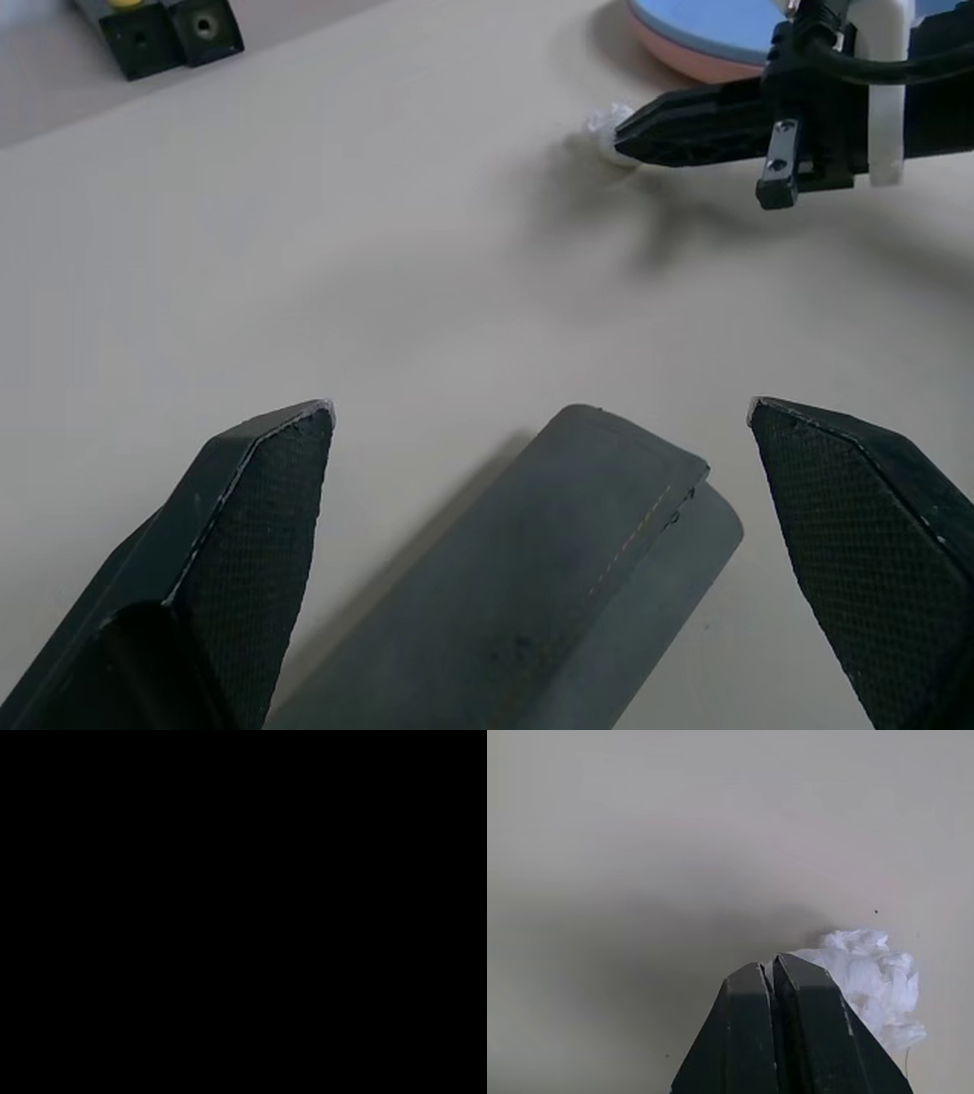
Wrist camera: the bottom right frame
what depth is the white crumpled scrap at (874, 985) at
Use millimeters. ~114 millimeters
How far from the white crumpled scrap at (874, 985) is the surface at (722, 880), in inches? ~2.0 inches
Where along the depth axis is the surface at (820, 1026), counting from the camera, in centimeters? ~6.8 centimeters
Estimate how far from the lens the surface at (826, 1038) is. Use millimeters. ~66 millimeters
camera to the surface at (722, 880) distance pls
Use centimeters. ~14.0 centimeters
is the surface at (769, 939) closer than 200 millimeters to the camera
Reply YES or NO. YES
